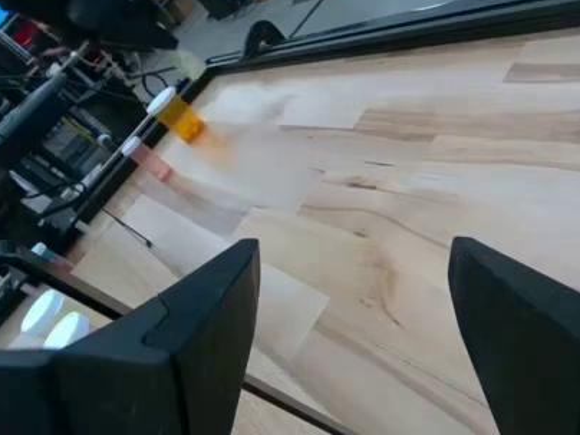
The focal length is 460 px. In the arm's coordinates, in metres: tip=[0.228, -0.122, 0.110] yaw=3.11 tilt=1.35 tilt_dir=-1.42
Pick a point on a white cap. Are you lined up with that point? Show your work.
White cap: at (46, 306)
Going straight down, the gripper lands: below the image
Error right in the image: about -0.213 m
Error up in the image: about 0.091 m
Image right, in the arm's axes = (cos(yaw), sin(yaw)) = (cos(3.11), sin(3.11)) = (-1.000, 0.032)
Image up, in the arm's axes = (-sin(yaw), cos(yaw)) = (-0.032, -1.000)
Move = error right * image right + error up * image up = -0.213 * (-1.000, 0.032) + 0.091 * (-0.032, -1.000) = (0.210, -0.098) m
Target = tip + move = (0.228, -0.122) + (0.210, -0.098) = (0.438, -0.220) m
Distance to move = sqrt(0.210^2 + (-0.098)^2) = 0.232 m
Lined up (within 0.02 m)? 0.232 >= 0.02, so no
